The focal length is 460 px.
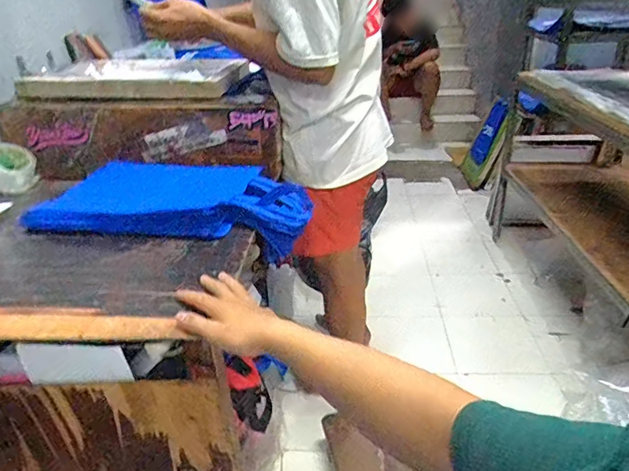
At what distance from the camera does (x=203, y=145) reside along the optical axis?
3.092 ft

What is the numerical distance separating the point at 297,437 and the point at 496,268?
1.252 meters

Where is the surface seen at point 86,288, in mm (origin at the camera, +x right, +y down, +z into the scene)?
(-303, 71, 620)

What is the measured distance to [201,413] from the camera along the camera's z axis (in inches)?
33.87

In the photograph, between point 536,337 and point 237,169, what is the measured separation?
1.389m

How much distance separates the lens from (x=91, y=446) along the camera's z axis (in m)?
0.904

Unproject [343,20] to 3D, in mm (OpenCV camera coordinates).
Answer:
(51, -371, 800)

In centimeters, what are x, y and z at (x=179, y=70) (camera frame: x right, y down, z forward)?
(-35.1, -43.0, 120.8)

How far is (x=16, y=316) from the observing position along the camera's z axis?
568 mm

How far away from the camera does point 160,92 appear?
0.967m

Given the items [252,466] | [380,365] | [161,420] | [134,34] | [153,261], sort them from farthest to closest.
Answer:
[134,34] → [252,466] → [161,420] → [153,261] → [380,365]

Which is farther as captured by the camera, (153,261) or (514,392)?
(514,392)

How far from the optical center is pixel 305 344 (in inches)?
18.69

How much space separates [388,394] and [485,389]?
1259 millimetres

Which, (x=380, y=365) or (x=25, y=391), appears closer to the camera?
(x=380, y=365)

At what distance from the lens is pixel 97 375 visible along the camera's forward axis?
81.4 cm

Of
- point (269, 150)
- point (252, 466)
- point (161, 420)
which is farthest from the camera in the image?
point (252, 466)

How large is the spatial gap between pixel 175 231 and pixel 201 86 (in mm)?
369

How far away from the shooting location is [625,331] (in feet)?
4.723

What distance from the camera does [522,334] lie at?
1.765 metres

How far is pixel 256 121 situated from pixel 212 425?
0.594 m

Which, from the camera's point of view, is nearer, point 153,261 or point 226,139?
point 153,261

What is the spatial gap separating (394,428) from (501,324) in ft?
4.888
